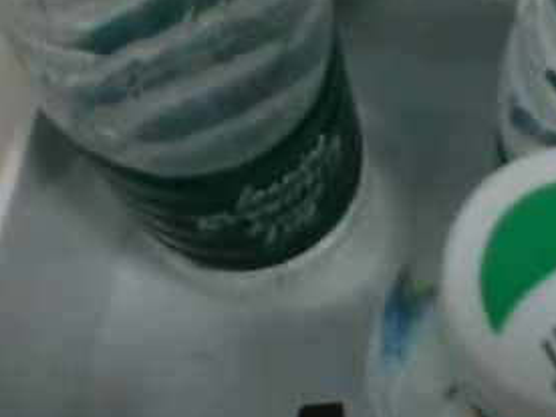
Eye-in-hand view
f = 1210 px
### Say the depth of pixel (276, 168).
24.9 cm

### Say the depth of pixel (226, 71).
21.6 cm

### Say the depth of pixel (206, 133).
22.9 cm

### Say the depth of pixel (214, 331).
33.1 cm

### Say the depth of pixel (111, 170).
25.0 cm

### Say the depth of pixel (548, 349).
13.0 cm

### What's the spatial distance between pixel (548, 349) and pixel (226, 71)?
10.2 cm

